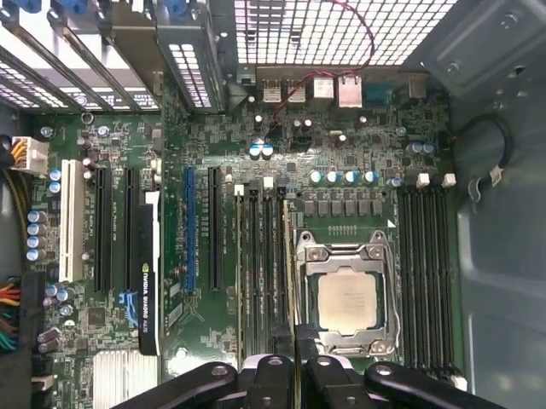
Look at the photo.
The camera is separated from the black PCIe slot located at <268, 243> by 25.2 cm.
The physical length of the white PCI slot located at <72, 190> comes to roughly 8.4 cm.
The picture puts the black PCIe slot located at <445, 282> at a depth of 25.7 cm.
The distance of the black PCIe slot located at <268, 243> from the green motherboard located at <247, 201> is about 3.5 cm.
